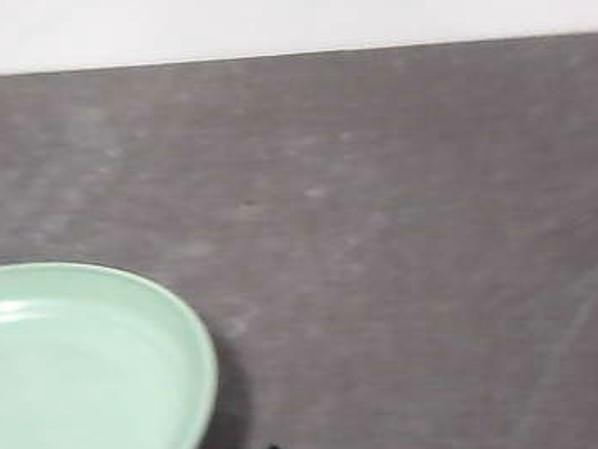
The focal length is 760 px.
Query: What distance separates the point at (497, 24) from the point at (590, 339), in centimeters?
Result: 43.0 cm.
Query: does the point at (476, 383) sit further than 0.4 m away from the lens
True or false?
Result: False.
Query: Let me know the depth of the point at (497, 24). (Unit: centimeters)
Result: 69.3 cm.
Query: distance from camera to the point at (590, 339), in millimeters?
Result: 326 mm.
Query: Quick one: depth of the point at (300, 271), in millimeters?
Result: 391 mm.
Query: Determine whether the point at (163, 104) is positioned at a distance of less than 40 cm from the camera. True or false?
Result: False.
